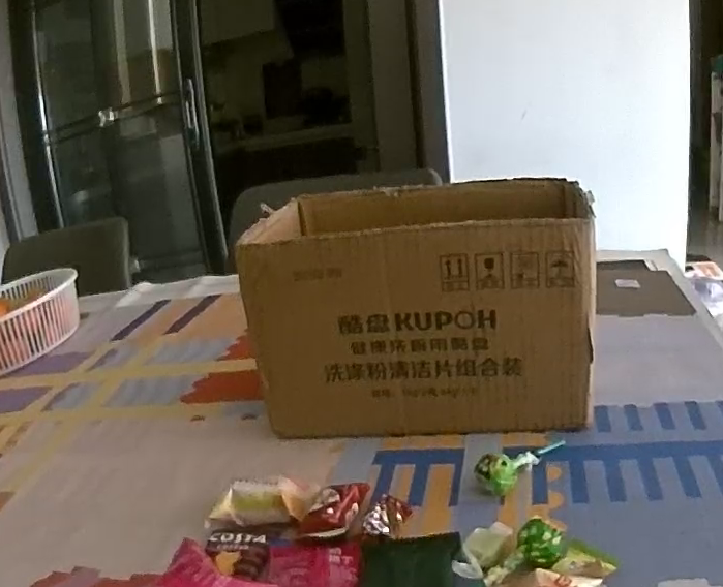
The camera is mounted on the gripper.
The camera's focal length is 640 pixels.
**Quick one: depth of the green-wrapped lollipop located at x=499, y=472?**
approx. 350 mm

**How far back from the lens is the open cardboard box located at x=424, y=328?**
approx. 405 mm

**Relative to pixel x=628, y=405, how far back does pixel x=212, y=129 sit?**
approx. 1449 mm

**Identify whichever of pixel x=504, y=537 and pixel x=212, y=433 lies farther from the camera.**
pixel x=212, y=433

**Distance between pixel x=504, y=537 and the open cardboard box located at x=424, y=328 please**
approx. 145 mm

